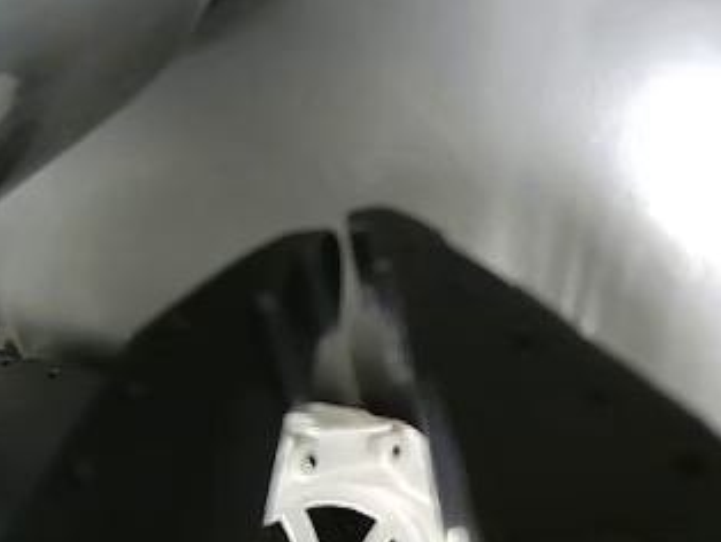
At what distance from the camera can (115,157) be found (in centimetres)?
25.5

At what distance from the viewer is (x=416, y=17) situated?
0.17 meters

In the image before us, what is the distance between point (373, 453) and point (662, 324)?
0.232 ft

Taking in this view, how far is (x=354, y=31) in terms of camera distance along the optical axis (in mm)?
178

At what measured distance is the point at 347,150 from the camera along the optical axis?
0.650 ft

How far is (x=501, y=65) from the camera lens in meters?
0.16

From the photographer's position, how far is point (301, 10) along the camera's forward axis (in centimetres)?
18.4

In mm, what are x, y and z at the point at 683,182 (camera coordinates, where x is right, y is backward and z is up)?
(51, -152, 15)

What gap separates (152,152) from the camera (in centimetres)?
24.2

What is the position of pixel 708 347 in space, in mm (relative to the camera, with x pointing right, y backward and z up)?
(61, -166, -13)

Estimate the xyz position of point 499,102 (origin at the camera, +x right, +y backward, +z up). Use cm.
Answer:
(2.3, -16.7, 2.9)

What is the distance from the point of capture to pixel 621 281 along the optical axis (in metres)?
0.17

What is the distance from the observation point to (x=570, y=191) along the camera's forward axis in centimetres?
16.8
